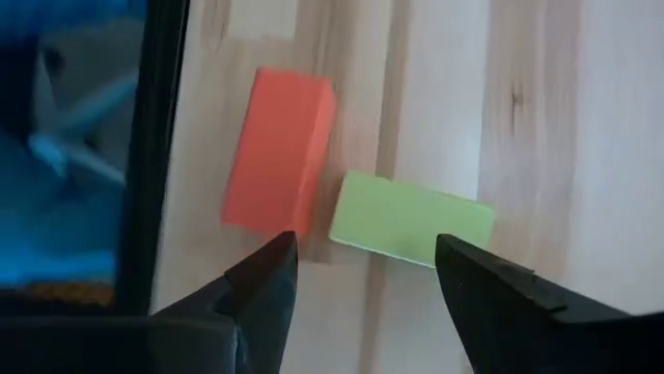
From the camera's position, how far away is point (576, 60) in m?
0.142

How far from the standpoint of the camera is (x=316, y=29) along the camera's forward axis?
156 mm

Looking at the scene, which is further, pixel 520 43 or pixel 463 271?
pixel 520 43

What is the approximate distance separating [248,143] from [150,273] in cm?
8.5

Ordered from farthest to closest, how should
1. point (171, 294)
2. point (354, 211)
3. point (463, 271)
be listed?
point (171, 294), point (354, 211), point (463, 271)

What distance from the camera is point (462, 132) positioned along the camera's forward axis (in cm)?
14.5

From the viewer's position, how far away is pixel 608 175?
0.452 feet

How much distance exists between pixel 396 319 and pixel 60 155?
7.08 inches

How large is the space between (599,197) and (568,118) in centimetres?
3.5

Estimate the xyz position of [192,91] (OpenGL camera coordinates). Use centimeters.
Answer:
(-6.9, 4.6, -16.0)

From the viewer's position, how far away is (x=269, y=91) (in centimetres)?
12.4

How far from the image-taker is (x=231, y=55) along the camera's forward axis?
0.159 metres

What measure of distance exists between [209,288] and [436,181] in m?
0.106

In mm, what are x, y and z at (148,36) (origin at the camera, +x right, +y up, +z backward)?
(-92, 74, -163)

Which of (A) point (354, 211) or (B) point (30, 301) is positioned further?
(B) point (30, 301)

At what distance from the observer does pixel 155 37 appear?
162mm

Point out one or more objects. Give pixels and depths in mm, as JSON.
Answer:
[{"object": "light green block", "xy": [410, 220], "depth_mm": 129}, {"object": "red block", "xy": [278, 151], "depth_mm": 123}]

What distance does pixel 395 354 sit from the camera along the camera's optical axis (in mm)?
142
